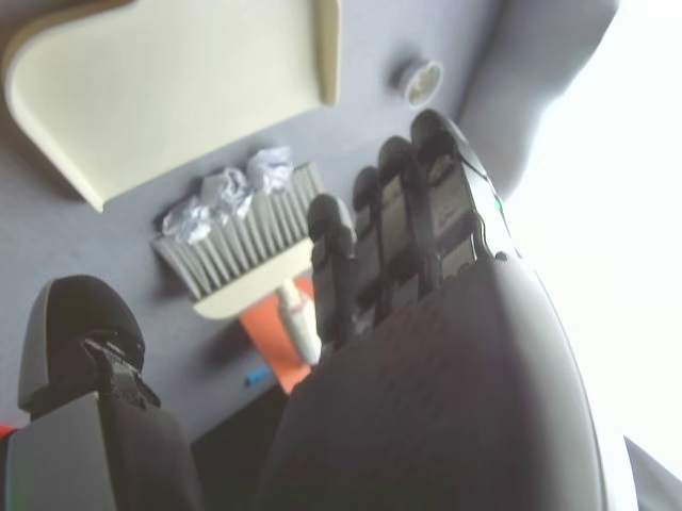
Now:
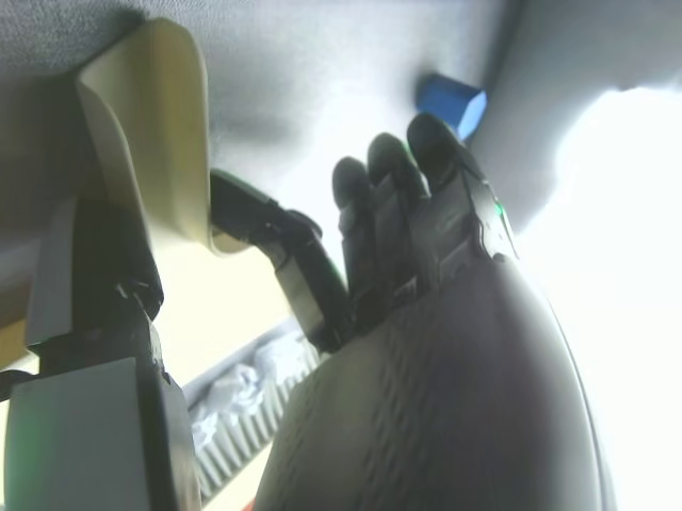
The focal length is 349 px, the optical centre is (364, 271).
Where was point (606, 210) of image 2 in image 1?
[667, 57]
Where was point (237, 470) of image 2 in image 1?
[234, 276]
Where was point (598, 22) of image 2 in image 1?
out of view
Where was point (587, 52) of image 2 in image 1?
out of view
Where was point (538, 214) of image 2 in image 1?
[584, 59]
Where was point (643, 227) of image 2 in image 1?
out of view
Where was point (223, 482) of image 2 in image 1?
[221, 283]
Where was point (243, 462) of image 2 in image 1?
[241, 271]
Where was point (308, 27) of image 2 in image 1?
out of view
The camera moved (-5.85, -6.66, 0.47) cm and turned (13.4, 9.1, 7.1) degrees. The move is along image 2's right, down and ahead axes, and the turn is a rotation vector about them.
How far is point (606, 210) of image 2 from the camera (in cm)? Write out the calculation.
In image 1: (667, 57)
Lens distortion: too large to triangulate
Depth by eye ≈ 33.7 cm
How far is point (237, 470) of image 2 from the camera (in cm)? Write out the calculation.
In image 1: (234, 276)
Lens distortion: small
With the camera's turn undone = (234, 276) rotated by (-13.4, -9.1, -7.1) degrees = (167, 385)
Shift in y = 385 − 470 = -85 px
Pixels from centre = 385 − 271 = 114 px
Depth = (focal length × move down − pixels from centre × move ahead) ÷ shift = (349 × (-6.66) − 114 × 0.47) ÷ (-85) = (-2324.34 − 53.58) ÷ (-85) = -2377.92 ÷ (-85) = 28.0 cm
